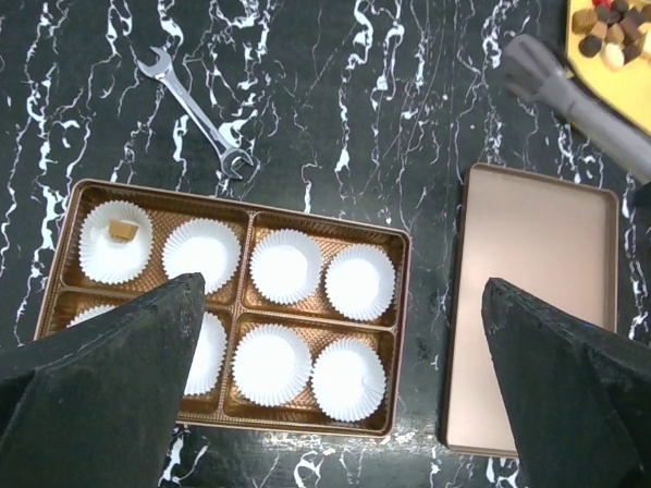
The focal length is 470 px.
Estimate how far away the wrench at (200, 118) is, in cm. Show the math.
True size ~ 14.2 cm
Edge pixels: (155, 63), (238, 165)
Size in the image = sqrt((238 - 155)**2 + (165 - 63)**2) = 132 px
Depth = focal length * true size / size in the image = 470 * 14.2 / 132 = 50.6 cm
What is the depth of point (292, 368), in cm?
45.1
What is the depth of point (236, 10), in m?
0.54
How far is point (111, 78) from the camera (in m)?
0.50
